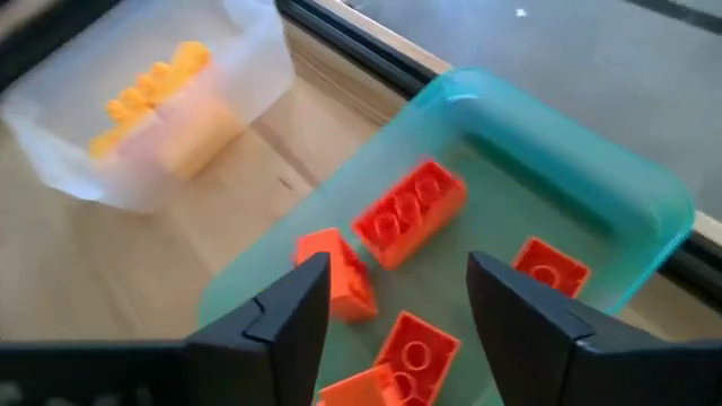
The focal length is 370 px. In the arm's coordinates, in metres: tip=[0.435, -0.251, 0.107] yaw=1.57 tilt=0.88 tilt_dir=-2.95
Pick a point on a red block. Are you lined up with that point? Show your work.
Red block: pixel (420, 350)
Where the gripper would land, going straight down: (426, 319)
Gap right in the image ~ -0.004 m
Gap up in the image ~ -0.013 m
Image right, in the arm's axes = (cos(yaw), sin(yaw)) = (cos(1.57), sin(1.57)) = (0.001, 1.000)
Image up, in the arm's axes = (-sin(yaw), cos(yaw)) = (-1.000, 0.001)
Move = gap right * image right + gap up * image up = -0.004 * (0.001, 1.000) + (-0.013) * (-1.000, 0.001) = (0.013, -0.004) m
Goal = tip + move = (0.435, -0.251) + (0.013, -0.004) = (0.448, -0.255) m
Length of the move = sqrt(0.013**2 + (-0.004)**2) = 0.014 m
Lined up (within 0.02 m)? 0.014 < 0.02, so yes
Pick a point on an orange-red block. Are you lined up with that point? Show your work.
Orange-red block: pixel (422, 202)
Where the gripper would land, going straight down: (426, 319)
Gap right in the image ~ 0.002 m
Gap up in the image ~ 0.065 m
Image right, in the arm's axes = (cos(yaw), sin(yaw)) = (cos(1.57), sin(1.57)) = (0.001, 1.000)
Image up, in the arm's axes = (-sin(yaw), cos(yaw)) = (-1.000, 0.001)
Move = gap right * image right + gap up * image up = 0.002 * (0.001, 1.000) + 0.065 * (-1.000, 0.001) = (-0.065, 0.002) m
Goal = tip + move = (0.435, -0.251) + (-0.065, 0.002) = (0.370, -0.249) m
Length of the move = sqrt((-0.065)**2 + 0.002**2) = 0.065 m
Lined up (within 0.02 m)? 0.065 >= 0.02, so no
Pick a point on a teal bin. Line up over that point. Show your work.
Teal bin: pixel (565, 190)
Where the gripper would land, going straight down: (426, 319)
Gap right in the image ~ 0.081 m
Gap up in the image ~ 0.068 m
Image right, in the arm's axes = (cos(yaw), sin(yaw)) = (cos(1.57), sin(1.57)) = (0.001, 1.000)
Image up, in the arm's axes = (-sin(yaw), cos(yaw)) = (-1.000, 0.001)
Move = gap right * image right + gap up * image up = 0.081 * (0.001, 1.000) + 0.068 * (-1.000, 0.001) = (-0.068, 0.081) m
Goal = tip + move = (0.435, -0.251) + (-0.068, 0.081) = (0.367, -0.170) m
Length of the move = sqrt((-0.068)**2 + 0.081**2) = 0.106 m
Lined up before moving (within 0.02 m)? 0.106 >= 0.02, so no
